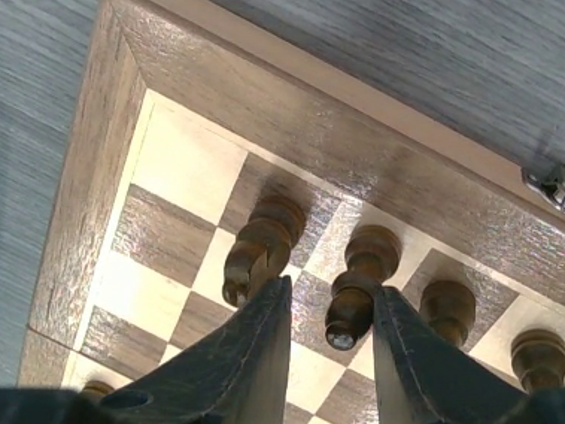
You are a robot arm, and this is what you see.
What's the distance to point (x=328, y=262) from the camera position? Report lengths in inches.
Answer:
7.2 inches, roughly.
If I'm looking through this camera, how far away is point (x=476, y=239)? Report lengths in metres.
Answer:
It's about 0.165 metres away.
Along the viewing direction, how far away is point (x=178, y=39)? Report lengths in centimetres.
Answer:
16.1 centimetres from the camera.
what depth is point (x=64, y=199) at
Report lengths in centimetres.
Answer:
Roughly 20.1 centimetres from the viewpoint.
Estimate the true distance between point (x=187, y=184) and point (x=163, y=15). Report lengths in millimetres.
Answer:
Looks like 50 millimetres.
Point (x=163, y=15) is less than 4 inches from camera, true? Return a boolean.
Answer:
false
